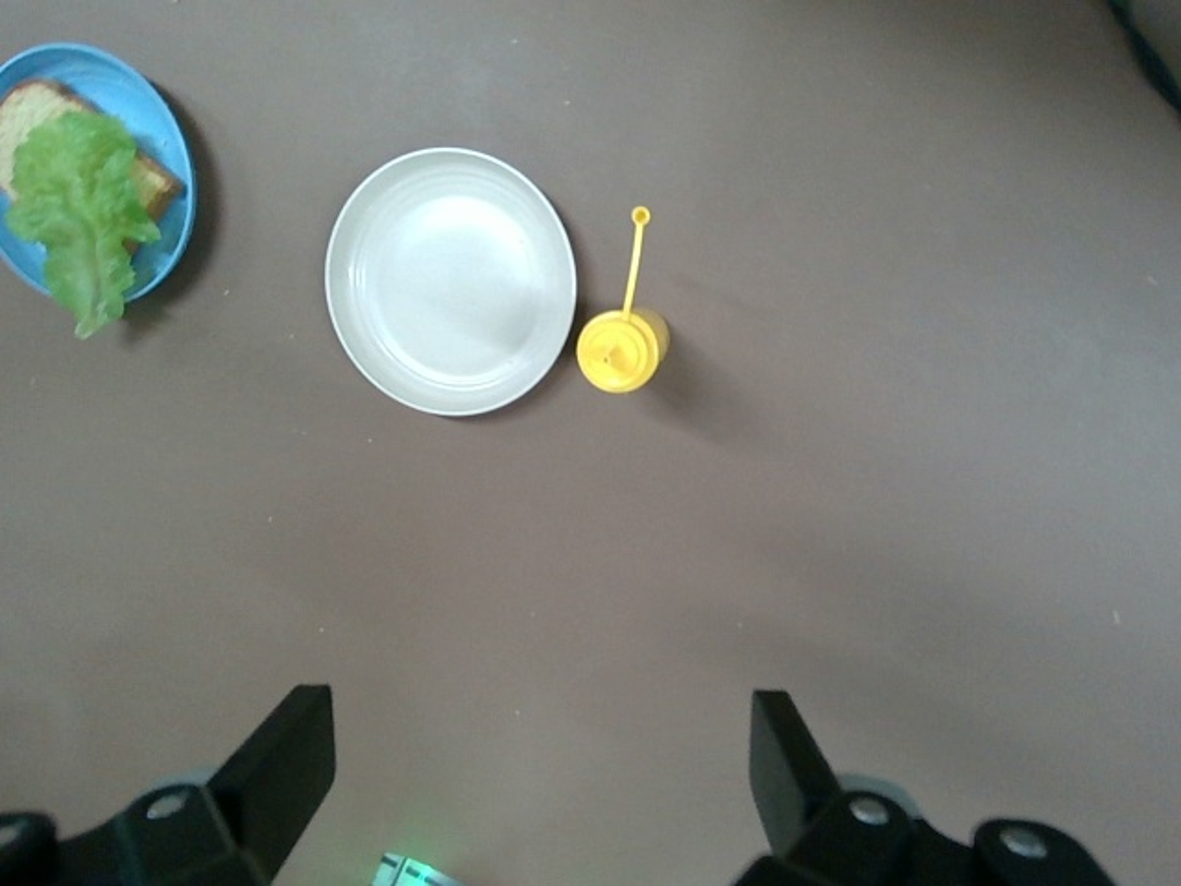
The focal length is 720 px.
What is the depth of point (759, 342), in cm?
53.5
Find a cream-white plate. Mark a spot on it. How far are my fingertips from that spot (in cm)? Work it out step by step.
Where the fingertips would meet: pixel (548, 706), depth ≈ 16.4 cm
Cream-white plate: pixel (449, 266), depth ≈ 55.5 cm
Ahead = object depth − fingertip depth = 55.5 − 16.4 = 39.1 cm
Right of the fingertips ≈ -10.3 cm
Down from the fingertips ≈ -19.9 cm
Total distance = √(ahead² + right² + down²) = √(39.1² + (-10.3)² + (-19.9)²) = 45.1 cm
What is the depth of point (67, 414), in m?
0.642
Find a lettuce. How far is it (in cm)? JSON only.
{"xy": [80, 207], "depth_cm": 55.5}
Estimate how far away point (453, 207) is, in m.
0.543
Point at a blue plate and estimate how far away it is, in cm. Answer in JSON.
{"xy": [93, 72], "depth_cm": 55.6}
